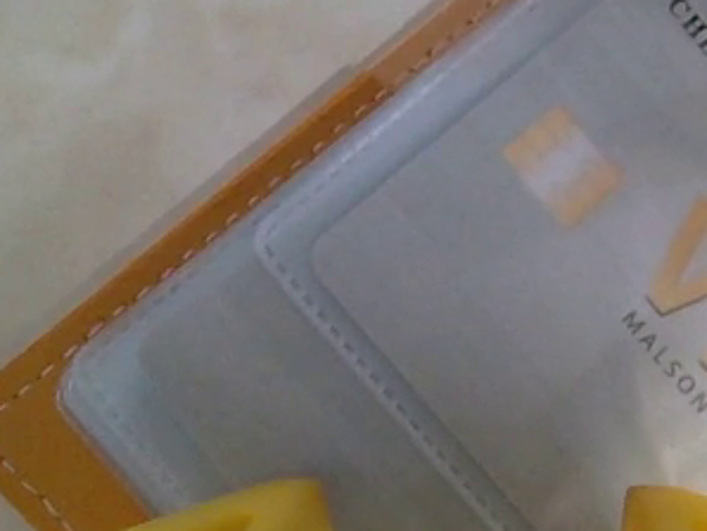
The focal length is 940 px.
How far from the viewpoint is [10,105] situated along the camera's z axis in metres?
0.102

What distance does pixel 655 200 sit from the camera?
0.099 meters

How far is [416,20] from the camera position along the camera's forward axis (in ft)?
0.346

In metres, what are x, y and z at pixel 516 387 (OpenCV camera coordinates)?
(0.017, 0.013, 0.099)

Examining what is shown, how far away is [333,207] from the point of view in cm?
10.0

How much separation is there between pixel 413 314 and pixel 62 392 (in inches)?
1.50

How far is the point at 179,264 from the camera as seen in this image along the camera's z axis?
104 mm

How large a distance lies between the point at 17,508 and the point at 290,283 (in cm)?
3.7

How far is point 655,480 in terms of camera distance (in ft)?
0.331

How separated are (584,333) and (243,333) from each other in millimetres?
36

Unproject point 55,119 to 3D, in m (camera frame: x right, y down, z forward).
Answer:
(-0.032, -0.016, 0.103)

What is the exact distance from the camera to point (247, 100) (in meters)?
0.104

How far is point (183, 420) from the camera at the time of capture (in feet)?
0.336

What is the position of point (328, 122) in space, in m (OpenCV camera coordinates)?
(-0.003, -0.016, 0.105)

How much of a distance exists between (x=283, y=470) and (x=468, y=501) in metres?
0.020

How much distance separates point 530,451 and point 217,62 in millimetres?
54

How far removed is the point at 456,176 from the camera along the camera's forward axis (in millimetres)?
99

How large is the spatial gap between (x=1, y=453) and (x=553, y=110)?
6.9cm
